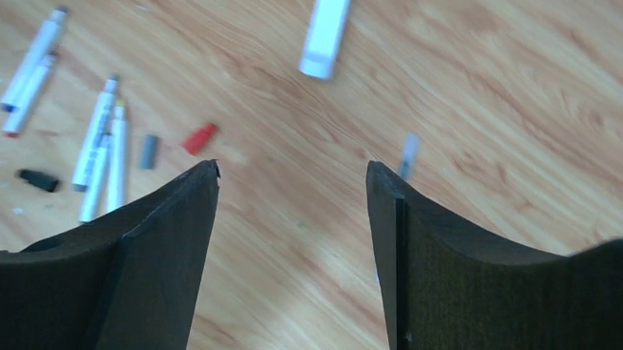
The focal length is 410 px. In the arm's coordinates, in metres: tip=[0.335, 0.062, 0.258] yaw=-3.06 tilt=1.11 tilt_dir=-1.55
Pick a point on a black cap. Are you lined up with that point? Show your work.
Black cap: pixel (45, 182)
Going straight down, the gripper lands at: (272, 200)
Error right in the picture ≈ -0.200 m
Error up in the picture ≈ 0.013 m
Picture right, in the arm's axes = (cos(yaw), sin(yaw)) = (cos(-3.06), sin(-3.06)) = (-0.997, -0.082)
Picture up, in the arm's axes = (-sin(yaw), cos(yaw)) = (0.082, -0.997)
Move = error right · picture right + error up · picture up = -0.200 · (-0.997, -0.082) + 0.013 · (0.082, -0.997) = (0.200, 0.003) m
Goal = tip + move = (0.335, 0.062) + (0.200, 0.003) = (0.535, 0.065) m
Length of the move = √(0.200² + 0.003²) = 0.200 m
Lined up (within 0.02 m)? 0.200 ≥ 0.02, so no
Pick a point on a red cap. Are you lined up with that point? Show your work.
Red cap: pixel (199, 137)
Going straight down, the gripper lands at: (272, 200)
Error right in the picture ≈ -0.068 m
Error up in the picture ≈ 0.056 m
Picture right, in the arm's axes = (cos(yaw), sin(yaw)) = (cos(-3.06), sin(-3.06)) = (-0.997, -0.082)
Picture up, in the arm's axes = (-sin(yaw), cos(yaw)) = (0.082, -0.997)
Move = error right · picture right + error up · picture up = -0.068 · (-0.997, -0.082) + 0.056 · (0.082, -0.997) = (0.072, -0.050) m
Goal = tip + move = (0.335, 0.062) + (0.072, -0.050) = (0.407, 0.012) m
Length of the move = √(0.072² + (-0.050)²) = 0.088 m
Lined up (within 0.02 m)? 0.088 ≥ 0.02, so no
